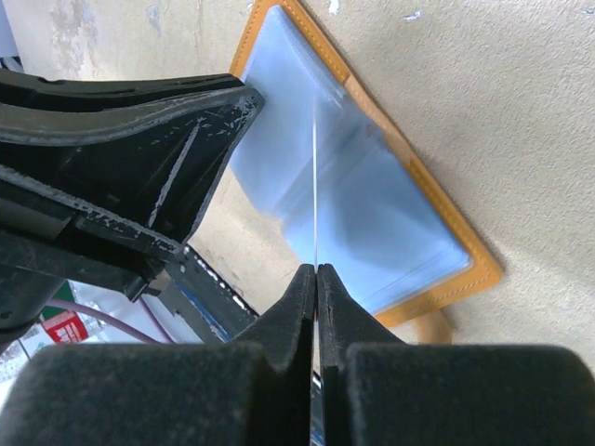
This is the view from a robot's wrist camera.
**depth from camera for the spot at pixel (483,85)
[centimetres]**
I'd estimate 13.1 centimetres.

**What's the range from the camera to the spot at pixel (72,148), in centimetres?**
Depth: 13.9 centimetres.

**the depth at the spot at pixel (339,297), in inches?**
4.2 inches.

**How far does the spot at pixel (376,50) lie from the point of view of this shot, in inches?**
Roughly 6.1 inches.

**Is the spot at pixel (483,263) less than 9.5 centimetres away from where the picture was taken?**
no

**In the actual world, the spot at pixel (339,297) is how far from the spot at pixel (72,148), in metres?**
It comes to 0.103 metres.

